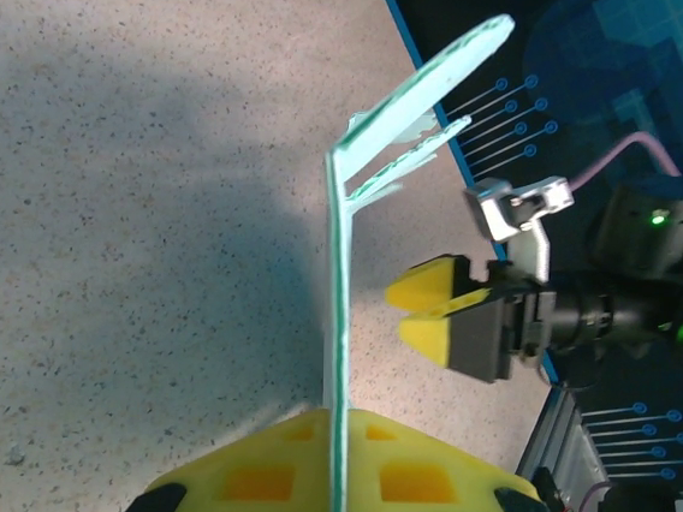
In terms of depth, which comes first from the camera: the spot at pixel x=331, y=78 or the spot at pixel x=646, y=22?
spot at pixel x=331, y=78
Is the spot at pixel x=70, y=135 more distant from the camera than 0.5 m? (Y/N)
N.
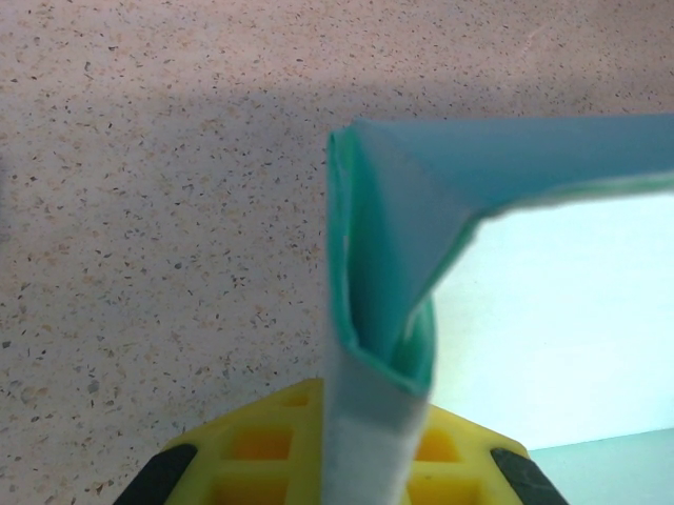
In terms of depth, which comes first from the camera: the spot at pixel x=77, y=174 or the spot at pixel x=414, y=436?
spot at pixel x=414, y=436
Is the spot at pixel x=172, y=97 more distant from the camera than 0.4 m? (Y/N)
N.
